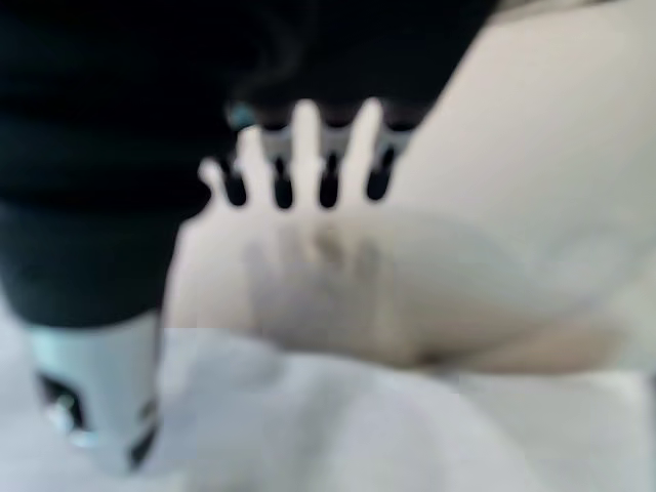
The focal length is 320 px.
camera range to pixel 623,358: 15 centimeters.
pixel 233,415 depth estimate: 15 centimeters.
pixel 284,268-pixel 150,362 closer to camera: Pixel 150,362.
Euclidean distance pixel 233,415 to pixel 100,410: 7 centimeters.
depth of pixel 415,426: 13 centimeters.
viewer distance to pixel 219,157: 7 centimeters.
pixel 150,362 to pixel 623,358 straight line: 20 centimeters.
